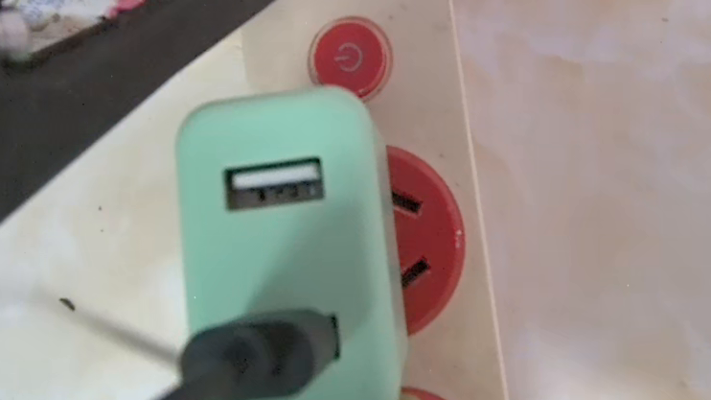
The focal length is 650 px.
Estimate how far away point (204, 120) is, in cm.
8.4
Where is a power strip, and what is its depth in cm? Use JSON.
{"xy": [356, 29], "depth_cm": 13.8}
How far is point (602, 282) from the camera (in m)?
0.153
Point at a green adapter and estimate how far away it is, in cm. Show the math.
Position in the image: (286, 193)
Opposite edges: (184, 278), (395, 254)
Size in the image = √((395 - 184)² + (278 - 254)²) = 212 px
True size ≈ 2.7 cm
Depth = focal length × true size / size in the image = 650 × 2.7 / 212 = 8.3 cm
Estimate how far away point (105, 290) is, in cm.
16.3
